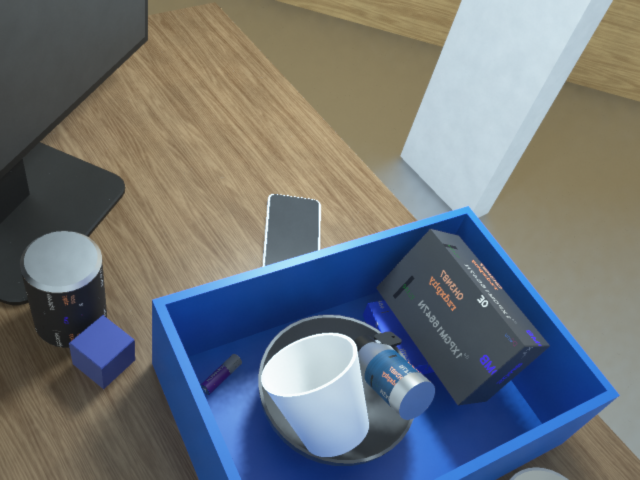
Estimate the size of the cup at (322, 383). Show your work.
Actual span: about 11.0 cm
Edges: (294, 343), (361, 440)
Span in pixels = sqrt((361 - 294)^2 + (440 - 343)^2) = 118 px
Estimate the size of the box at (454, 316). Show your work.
Actual span: about 17.0 cm
Edges: (405, 256), (508, 381)
Span in pixels = sqrt((508 - 405)^2 + (381 - 256)^2) = 162 px
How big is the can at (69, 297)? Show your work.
Actual span: about 10.6 cm
Edges: (53, 232), (78, 333)
Span in pixels = sqrt((78 - 53)^2 + (333 - 232)^2) = 104 px
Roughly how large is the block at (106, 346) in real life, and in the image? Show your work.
Actual span: about 5.8 cm
Edges: (82, 371), (122, 331)
Span in pixels = sqrt((122 - 82)^2 + (371 - 331)^2) = 57 px
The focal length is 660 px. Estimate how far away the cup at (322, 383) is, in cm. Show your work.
Depth = focal length * actual span / span in pixels = 660 * 11.0 / 118 = 61.5 cm
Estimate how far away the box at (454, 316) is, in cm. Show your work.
Depth = focal length * actual span / span in pixels = 660 * 17.0 / 162 = 69.3 cm
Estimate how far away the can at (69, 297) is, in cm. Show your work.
Depth = focal length * actual span / span in pixels = 660 * 10.6 / 104 = 67.3 cm
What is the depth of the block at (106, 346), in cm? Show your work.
Depth = focal length * actual span / span in pixels = 660 * 5.8 / 57 = 67.2 cm
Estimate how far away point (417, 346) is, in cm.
71.4
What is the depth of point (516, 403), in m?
0.76
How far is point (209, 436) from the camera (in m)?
0.55
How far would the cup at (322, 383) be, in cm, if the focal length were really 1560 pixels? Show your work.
Depth = focal length * actual span / span in pixels = 1560 * 11.0 / 118 = 145.4 cm
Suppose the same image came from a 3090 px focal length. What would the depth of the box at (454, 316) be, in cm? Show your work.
Depth = focal length * actual span / span in pixels = 3090 * 17.0 / 162 = 324.3 cm
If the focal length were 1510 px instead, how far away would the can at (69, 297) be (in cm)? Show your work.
Depth = focal length * actual span / span in pixels = 1510 * 10.6 / 104 = 153.9 cm
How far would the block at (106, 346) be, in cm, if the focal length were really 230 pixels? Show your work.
Depth = focal length * actual span / span in pixels = 230 * 5.8 / 57 = 23.4 cm
